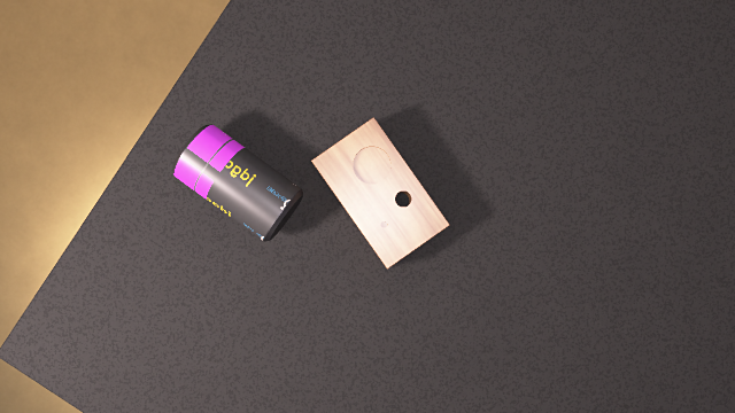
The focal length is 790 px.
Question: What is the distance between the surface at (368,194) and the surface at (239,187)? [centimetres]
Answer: 13 centimeters

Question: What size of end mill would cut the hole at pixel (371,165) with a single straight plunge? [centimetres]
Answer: 4 centimeters

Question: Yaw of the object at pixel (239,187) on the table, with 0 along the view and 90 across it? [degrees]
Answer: 59°

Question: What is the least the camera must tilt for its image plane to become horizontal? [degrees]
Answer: 2°

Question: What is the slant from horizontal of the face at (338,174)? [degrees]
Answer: 0°

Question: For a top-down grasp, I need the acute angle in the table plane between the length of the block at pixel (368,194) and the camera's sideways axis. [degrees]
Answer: 55°

